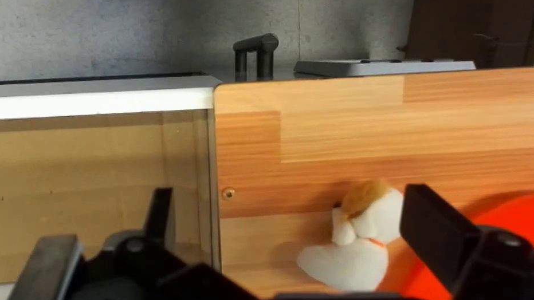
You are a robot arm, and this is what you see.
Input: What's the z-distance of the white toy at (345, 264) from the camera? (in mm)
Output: Around 237 mm
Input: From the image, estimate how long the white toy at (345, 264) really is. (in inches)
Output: Around 2.6 in
